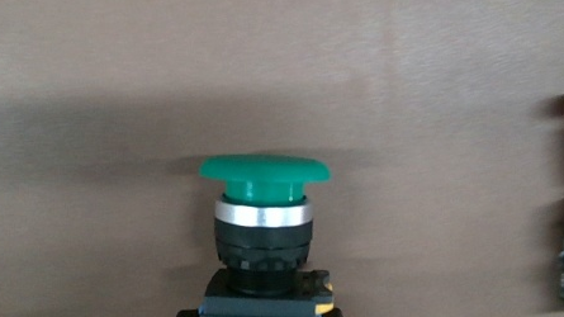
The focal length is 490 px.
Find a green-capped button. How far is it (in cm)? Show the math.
Position in the image: (260, 180)
Edges: (223, 180), (326, 180)
Apparent span = 326 - 223 = 103 px
Real span: about 3.0 cm
Depth = focal length * real span / apparent span = 490 * 3.0 / 103 = 14.3 cm
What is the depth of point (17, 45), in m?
0.16
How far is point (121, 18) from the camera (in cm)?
15.9
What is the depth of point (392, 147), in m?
0.17
